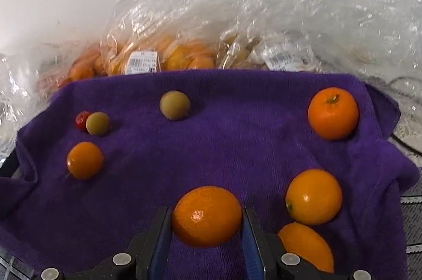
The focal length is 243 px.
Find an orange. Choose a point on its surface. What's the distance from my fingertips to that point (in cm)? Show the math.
Where the fingertips would meet: at (207, 218), depth ≈ 12.9 cm
Orange: at (206, 216), depth ≈ 10.3 cm
Forward = object depth - fingertip depth = 10.3 - 12.9 = -2.6 cm
Right of the fingertips ≈ -0.1 cm
Down from the fingertips ≈ -0.8 cm
Total distance = √(forward² + right² + down²) = √((-2.6)² + (-0.1)² + (-0.8)²) = 2.7 cm
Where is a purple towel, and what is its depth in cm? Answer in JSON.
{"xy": [221, 136], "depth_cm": 20.2}
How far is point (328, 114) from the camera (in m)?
0.161
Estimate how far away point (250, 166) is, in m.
0.174
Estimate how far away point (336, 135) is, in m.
0.166
